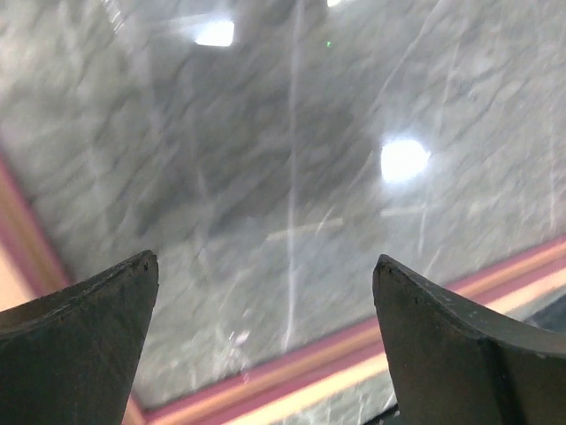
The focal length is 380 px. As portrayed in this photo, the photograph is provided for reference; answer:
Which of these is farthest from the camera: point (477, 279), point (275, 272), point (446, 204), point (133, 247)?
point (477, 279)

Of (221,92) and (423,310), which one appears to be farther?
(221,92)

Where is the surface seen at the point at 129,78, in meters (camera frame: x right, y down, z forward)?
(-0.050, -0.044, 0.124)

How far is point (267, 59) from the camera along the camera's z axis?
5.43 inches

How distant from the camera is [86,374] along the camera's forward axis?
3.67 inches

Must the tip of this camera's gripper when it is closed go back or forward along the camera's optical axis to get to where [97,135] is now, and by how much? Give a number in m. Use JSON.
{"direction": "back", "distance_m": 0.021}

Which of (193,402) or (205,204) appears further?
(193,402)

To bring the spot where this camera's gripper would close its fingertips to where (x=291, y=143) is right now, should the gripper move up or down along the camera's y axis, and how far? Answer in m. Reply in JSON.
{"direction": "up", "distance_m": 0.046}

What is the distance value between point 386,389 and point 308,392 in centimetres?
8.6

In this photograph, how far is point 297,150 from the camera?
0.16 m

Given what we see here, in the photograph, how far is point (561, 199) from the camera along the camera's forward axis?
0.785 feet

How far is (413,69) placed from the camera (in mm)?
161

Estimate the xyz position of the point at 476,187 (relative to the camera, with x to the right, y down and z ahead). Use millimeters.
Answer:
(104, -14, 206)

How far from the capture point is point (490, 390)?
0.07m

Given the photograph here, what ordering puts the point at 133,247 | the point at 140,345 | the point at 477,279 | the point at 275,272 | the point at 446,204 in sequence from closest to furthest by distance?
the point at 140,345 → the point at 133,247 → the point at 275,272 → the point at 446,204 → the point at 477,279

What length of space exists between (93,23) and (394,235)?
159 millimetres

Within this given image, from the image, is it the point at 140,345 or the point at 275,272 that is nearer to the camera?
the point at 140,345

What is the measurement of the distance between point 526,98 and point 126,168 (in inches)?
7.56

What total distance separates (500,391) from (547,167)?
0.671 feet

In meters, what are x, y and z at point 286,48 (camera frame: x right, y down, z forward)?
(0.001, -0.060, 0.139)

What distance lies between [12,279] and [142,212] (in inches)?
1.85

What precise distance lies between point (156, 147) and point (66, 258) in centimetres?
5.4

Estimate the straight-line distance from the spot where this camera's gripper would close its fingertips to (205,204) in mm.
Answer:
32

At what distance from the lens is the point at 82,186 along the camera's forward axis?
0.13m

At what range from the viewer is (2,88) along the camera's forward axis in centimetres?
11.3

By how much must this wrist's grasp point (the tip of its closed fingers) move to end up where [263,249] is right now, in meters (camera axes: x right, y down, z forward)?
(-0.001, -0.002, 0.024)

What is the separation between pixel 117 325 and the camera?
0.11m
